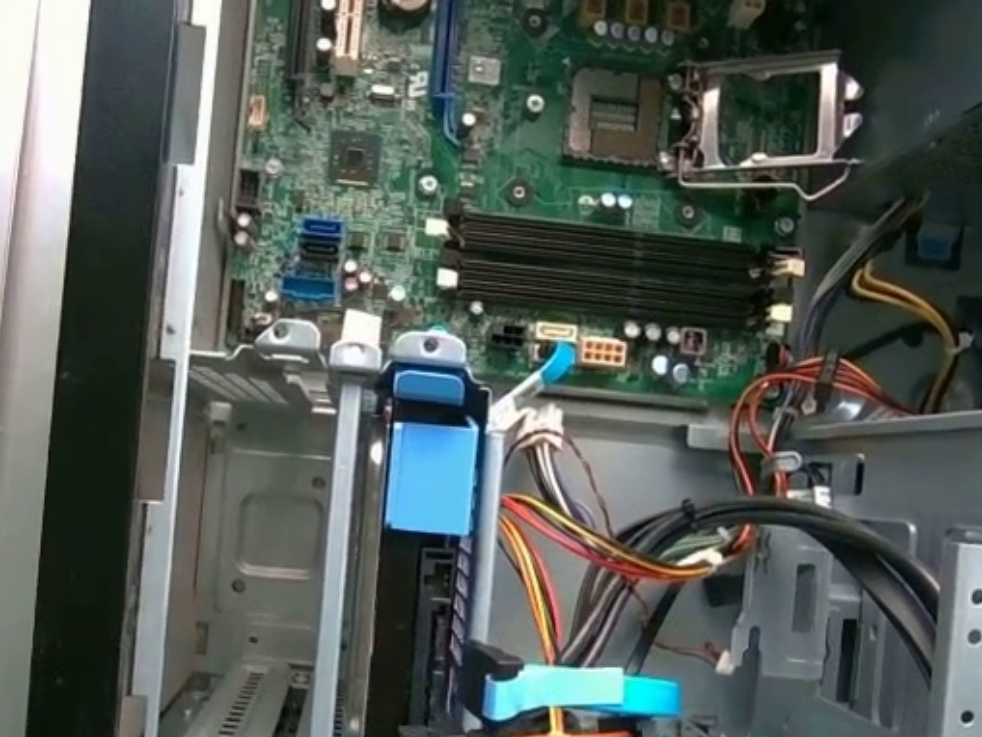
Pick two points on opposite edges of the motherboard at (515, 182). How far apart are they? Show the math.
True span ≈ 24.6 cm
Endpoints: (242, 162), (798, 204)
Span in pixels = √((798 − 242)² + (204 − 162)²) = 558 px
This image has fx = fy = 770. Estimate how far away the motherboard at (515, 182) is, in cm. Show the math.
Depth = focal length × true span / span in pixels = 770 × 24.6 / 558 = 33.9 cm
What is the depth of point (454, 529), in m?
0.187
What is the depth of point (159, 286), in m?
0.170
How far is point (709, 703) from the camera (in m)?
0.352
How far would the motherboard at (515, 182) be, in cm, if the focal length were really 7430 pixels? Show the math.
Depth = focal length × true span / span in pixels = 7430 × 24.6 / 558 = 327.6 cm
